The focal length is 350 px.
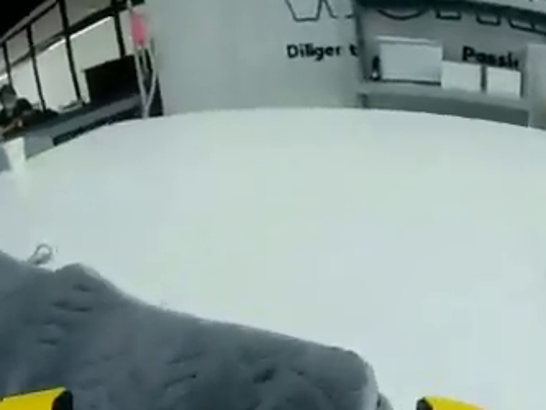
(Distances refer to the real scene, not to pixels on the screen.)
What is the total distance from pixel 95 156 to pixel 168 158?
0.842 ft

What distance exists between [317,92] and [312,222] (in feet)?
7.886

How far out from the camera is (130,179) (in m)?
0.526

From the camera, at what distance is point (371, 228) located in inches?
12.20

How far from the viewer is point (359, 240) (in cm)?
29.4

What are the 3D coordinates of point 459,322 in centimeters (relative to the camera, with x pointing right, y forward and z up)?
(12.3, 19.2, -7.1)

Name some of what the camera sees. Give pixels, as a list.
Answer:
- towel (164, 391)

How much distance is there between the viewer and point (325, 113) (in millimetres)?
857

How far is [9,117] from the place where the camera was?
251.5 centimetres

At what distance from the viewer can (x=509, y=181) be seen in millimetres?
393

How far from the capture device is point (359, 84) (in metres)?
1.952

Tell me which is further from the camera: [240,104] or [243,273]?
[240,104]

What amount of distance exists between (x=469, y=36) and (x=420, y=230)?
237.8 centimetres

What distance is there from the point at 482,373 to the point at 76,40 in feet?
16.506

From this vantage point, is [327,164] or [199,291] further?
[327,164]

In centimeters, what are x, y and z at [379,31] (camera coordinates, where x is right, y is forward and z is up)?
(78.3, 218.1, 124.0)

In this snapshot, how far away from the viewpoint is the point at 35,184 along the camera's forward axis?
60.7 cm

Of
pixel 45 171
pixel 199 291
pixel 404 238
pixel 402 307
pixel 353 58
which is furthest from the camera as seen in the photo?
pixel 353 58
